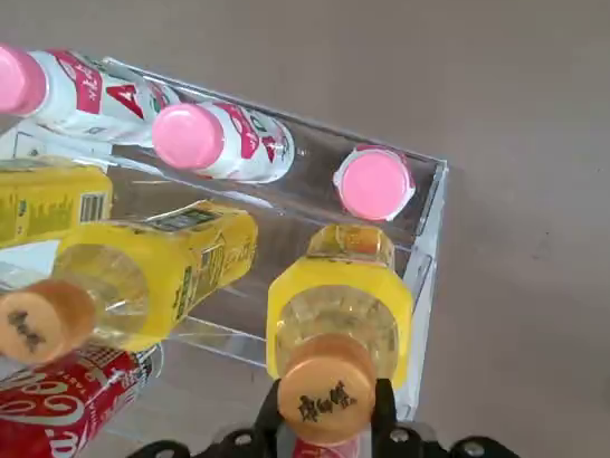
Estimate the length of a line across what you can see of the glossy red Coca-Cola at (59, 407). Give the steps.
Actual size ≈ 4.8 cm
Endpoints: (22, 370), (90, 439)
Apparent size = √((90 − 22)² + (439 − 370)²) = 97 px
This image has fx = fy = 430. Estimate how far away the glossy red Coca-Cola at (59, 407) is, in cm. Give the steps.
Depth = focal length × actual size / apparent size = 430 × 4.8 / 97 = 21.3 cm
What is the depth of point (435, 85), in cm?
43.8
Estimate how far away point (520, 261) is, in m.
0.46
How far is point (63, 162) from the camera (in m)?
0.34
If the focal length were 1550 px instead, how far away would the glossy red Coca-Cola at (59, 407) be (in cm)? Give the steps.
Depth = focal length × actual size / apparent size = 1550 × 4.8 / 97 = 76.7 cm
